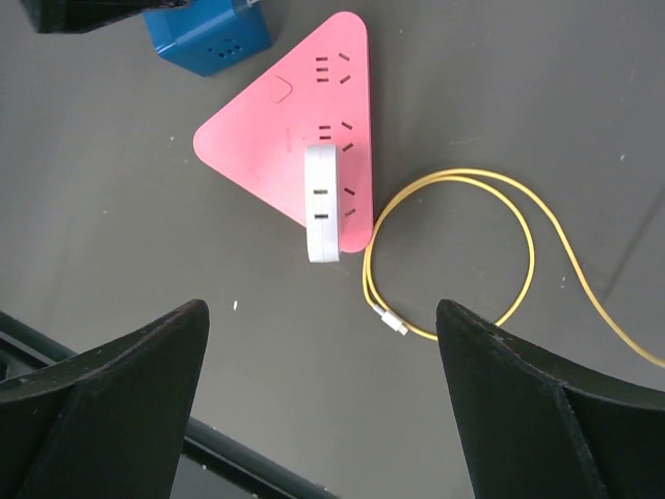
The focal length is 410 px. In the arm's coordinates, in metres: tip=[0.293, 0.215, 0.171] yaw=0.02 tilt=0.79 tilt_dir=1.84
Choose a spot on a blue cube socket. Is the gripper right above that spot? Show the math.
Blue cube socket: pixel (204, 36)
Spot straight below the gripper: (376, 257)
Offset right in the picture ≈ -0.100 m
Offset up in the picture ≈ 0.140 m
Picture right, in the arm's axes = (cos(yaw), sin(yaw)) = (cos(0.02), sin(0.02)) = (1.000, 0.020)
Picture up, in the arm's axes = (-sin(yaw), cos(yaw)) = (-0.020, 1.000)
Move = offset right × picture right + offset up × picture up = -0.100 × (1.000, 0.020) + 0.140 × (-0.020, 1.000) = (-0.103, 0.138) m
Target = tip + move = (0.293, 0.215) + (-0.103, 0.138) = (0.190, 0.353) m
Distance to move = √((-0.103)² + 0.138²) = 0.172 m
Lined up (within 0.02 m)? 0.172 ≥ 0.02, so no
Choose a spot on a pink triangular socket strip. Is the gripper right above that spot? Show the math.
Pink triangular socket strip: pixel (310, 101)
Spot straight below the gripper: (376, 257)
Offset right in the picture ≈ -0.039 m
Offset up in the picture ≈ 0.104 m
Picture right, in the arm's axes = (cos(yaw), sin(yaw)) = (cos(0.02), sin(0.02)) = (1.000, 0.020)
Picture up, in the arm's axes = (-sin(yaw), cos(yaw)) = (-0.020, 1.000)
Move = offset right × picture right + offset up × picture up = -0.039 × (1.000, 0.020) + 0.104 × (-0.020, 1.000) = (-0.041, 0.103) m
Target = tip + move = (0.293, 0.215) + (-0.041, 0.103) = (0.252, 0.318) m
Distance to move = √((-0.041)² + 0.103²) = 0.111 m
Lined up (within 0.02 m)? 0.111 ≥ 0.02, so no
